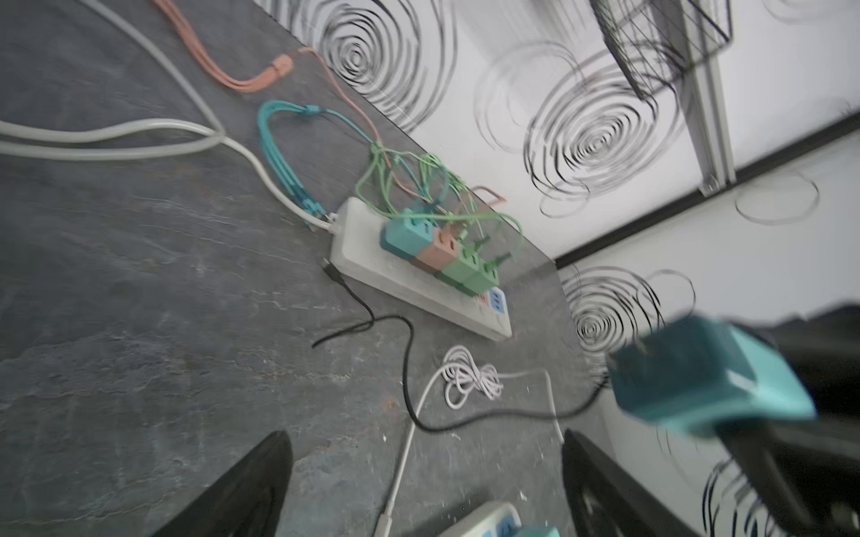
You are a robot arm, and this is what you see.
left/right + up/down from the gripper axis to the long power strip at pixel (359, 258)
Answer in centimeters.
6.4 cm to the left, 3.5 cm down.

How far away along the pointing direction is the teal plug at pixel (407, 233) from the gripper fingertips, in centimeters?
23.2 cm.

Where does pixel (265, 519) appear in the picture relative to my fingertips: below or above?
Below.

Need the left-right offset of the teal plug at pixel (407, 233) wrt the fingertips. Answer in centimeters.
1.6 cm to the left.

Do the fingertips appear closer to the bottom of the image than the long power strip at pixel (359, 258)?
Yes.

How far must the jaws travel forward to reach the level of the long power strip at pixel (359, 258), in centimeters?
21.4 cm.

